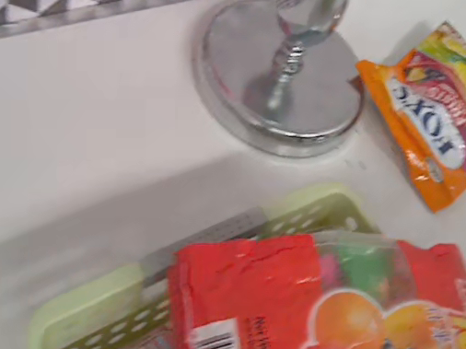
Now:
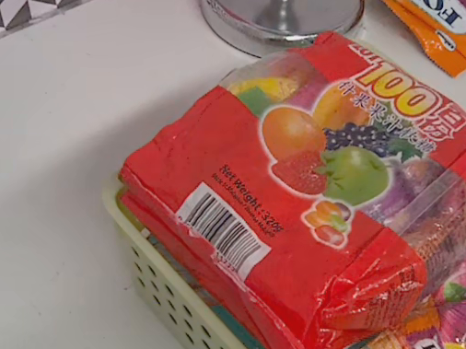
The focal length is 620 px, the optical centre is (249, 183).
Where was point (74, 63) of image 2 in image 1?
[41, 97]
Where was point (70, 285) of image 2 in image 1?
out of view
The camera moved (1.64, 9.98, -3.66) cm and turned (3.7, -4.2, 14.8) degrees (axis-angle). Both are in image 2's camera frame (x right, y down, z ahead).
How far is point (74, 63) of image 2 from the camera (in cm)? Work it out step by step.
In image 1: (41, 97)
Lens distortion: small, but non-square pixels can throw off triangulation
Estimated depth ≈ 51.1 cm
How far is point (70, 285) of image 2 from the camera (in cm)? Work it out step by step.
In image 1: out of view, so can't triangulate
Estimated depth ≈ 38.9 cm
